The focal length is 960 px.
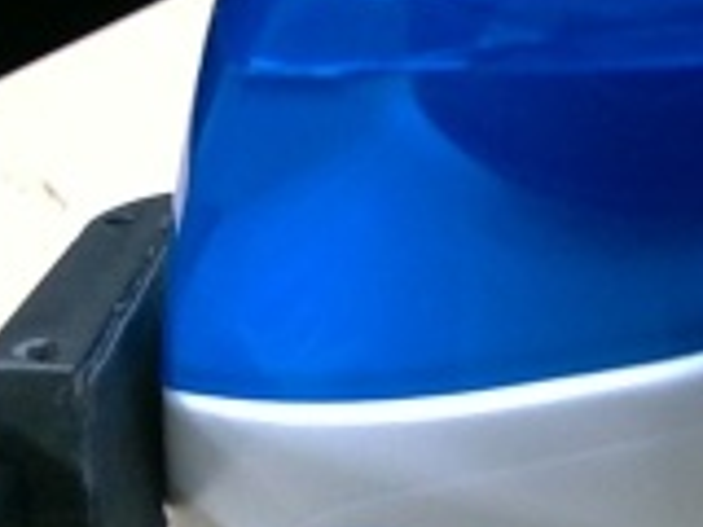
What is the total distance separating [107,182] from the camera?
0.45 meters

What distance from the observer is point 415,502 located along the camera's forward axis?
6.9 centimetres

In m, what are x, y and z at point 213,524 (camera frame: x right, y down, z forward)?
(-0.011, 0.022, 0.081)

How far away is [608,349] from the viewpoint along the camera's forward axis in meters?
0.06

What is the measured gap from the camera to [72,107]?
19.60 inches

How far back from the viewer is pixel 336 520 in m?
0.07

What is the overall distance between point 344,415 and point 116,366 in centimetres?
1.9

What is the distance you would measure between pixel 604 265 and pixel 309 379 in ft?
0.07

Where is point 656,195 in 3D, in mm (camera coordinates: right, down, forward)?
(18, -4, 55)

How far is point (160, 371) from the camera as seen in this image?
8.2cm

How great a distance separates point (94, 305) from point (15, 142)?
437 mm

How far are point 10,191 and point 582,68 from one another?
0.44 meters

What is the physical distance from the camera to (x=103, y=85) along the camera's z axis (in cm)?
50.7

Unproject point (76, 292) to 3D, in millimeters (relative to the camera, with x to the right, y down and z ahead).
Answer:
(-23, 2, 80)

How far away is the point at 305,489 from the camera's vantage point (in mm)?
72

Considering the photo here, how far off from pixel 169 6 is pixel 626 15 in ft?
1.76

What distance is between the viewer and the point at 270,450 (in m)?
0.07
